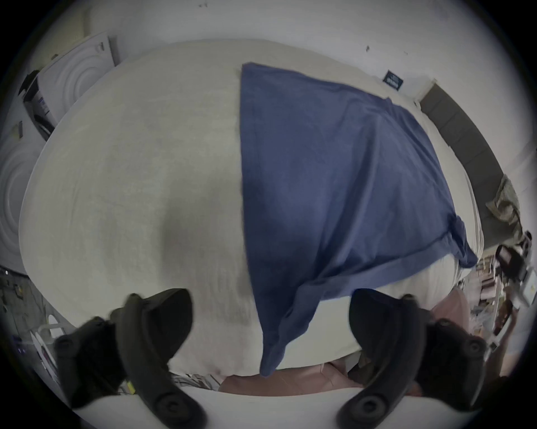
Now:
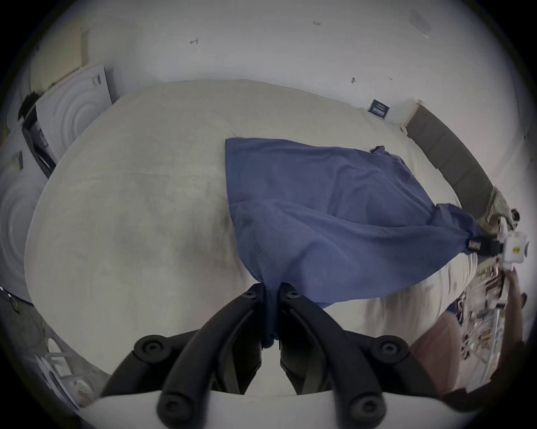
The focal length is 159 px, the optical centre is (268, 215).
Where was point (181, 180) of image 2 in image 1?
[190, 99]
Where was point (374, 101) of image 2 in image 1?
[388, 72]
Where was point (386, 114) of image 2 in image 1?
[400, 87]
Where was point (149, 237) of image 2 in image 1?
[146, 152]
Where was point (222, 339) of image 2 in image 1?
on the gripper
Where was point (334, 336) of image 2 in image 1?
on the gripper
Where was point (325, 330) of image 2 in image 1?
on the gripper
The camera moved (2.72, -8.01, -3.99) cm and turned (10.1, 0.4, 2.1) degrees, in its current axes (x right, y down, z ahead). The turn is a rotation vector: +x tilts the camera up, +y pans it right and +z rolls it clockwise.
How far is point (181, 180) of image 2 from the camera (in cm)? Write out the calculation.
Match in image 1: (190, 99)
Lens distortion: too large to triangulate
Depth ≈ 25.6 cm
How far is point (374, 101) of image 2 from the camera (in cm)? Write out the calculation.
Match in image 1: (388, 72)
Lens distortion: too large to triangulate
Depth ≈ 78.6 cm
